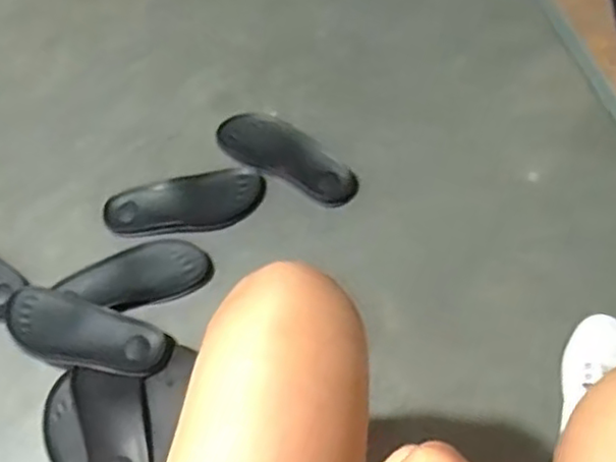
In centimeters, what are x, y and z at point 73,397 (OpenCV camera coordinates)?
(-29.6, 21.0, 86.5)

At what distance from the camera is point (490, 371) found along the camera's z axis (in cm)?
81.6

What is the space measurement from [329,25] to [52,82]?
46.5 centimetres

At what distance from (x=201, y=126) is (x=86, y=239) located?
0.793 ft

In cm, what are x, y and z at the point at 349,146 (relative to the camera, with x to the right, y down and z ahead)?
(6.3, -12.8, 103.2)

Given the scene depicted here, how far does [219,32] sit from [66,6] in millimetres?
263

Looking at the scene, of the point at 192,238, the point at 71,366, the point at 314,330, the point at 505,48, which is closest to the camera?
the point at 314,330

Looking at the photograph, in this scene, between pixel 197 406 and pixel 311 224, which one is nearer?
pixel 197 406

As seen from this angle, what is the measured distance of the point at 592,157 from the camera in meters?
0.950

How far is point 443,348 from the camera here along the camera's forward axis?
845mm

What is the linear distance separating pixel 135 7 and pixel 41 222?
1.331ft

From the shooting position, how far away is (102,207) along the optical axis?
1006 millimetres

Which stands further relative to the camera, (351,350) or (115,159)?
(115,159)

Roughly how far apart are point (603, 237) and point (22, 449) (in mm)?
788

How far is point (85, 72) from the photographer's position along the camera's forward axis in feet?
3.634

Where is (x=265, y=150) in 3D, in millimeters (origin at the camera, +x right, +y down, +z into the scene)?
(-63, -119, 1013)

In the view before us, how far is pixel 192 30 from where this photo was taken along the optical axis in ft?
3.803

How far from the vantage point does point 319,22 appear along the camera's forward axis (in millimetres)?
1168

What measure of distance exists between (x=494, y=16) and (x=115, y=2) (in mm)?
630

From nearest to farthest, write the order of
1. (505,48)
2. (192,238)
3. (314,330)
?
(314,330)
(192,238)
(505,48)

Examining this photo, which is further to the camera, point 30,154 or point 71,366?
point 30,154

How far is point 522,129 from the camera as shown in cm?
98.6

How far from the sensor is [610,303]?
0.866m
